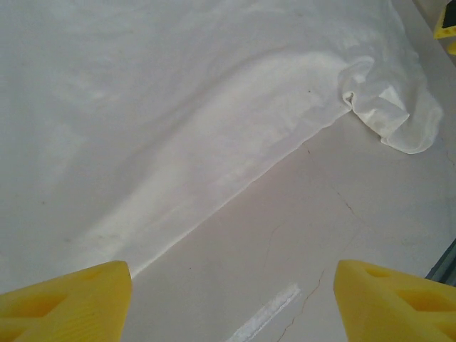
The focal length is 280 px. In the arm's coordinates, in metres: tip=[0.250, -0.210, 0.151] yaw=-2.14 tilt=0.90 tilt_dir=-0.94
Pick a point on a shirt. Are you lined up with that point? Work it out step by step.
Shirt: at (179, 107)
Spot straight below the gripper: (159, 278)
Error right in the picture: about 0.006 m
Error up in the picture: about 0.147 m
Picture right, in the arm's axes = (cos(yaw), sin(yaw)) = (cos(-2.14), sin(-2.14)) = (-0.539, -0.842)
Picture up, in the arm's axes = (-sin(yaw), cos(yaw)) = (0.842, -0.539)
Move = error right * picture right + error up * picture up = 0.006 * (-0.539, -0.842) + 0.147 * (0.842, -0.539) = (0.121, -0.084) m
Goal = tip + move = (0.250, -0.210) + (0.121, -0.084) = (0.371, -0.294) m
Distance to move = sqrt(0.121^2 + (-0.084)^2) = 0.147 m
Lined up (within 0.02 m)? 0.147 >= 0.02, so no
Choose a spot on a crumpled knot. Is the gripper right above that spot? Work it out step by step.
Crumpled knot: at (392, 107)
Spot straight below the gripper: (159, 278)
Error right in the picture: about 0.280 m
Error up in the picture: about 0.205 m
Picture right, in the arm's axes = (cos(yaw), sin(yaw)) = (cos(-2.14), sin(-2.14)) = (-0.539, -0.842)
Picture up, in the arm's axes = (-sin(yaw), cos(yaw)) = (0.842, -0.539)
Move = error right * picture right + error up * picture up = 0.280 * (-0.539, -0.842) + 0.205 * (0.842, -0.539) = (0.022, -0.346) m
Goal = tip + move = (0.250, -0.210) + (0.022, -0.346) = (0.272, -0.556) m
Distance to move = sqrt(0.022^2 + (-0.346)^2) = 0.347 m
Lined up (within 0.02 m)? 0.347 >= 0.02, so no
